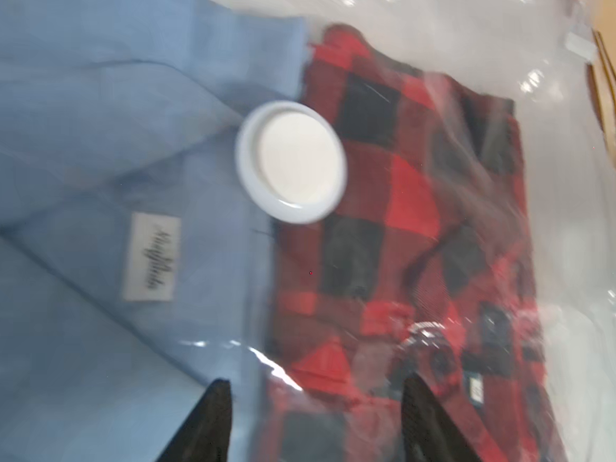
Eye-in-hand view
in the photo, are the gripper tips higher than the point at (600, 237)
no
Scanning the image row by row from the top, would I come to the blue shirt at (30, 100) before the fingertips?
yes
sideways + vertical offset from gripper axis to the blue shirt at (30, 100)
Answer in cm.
11.1 to the left, 5.5 up
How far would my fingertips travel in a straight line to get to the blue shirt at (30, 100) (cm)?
14.5
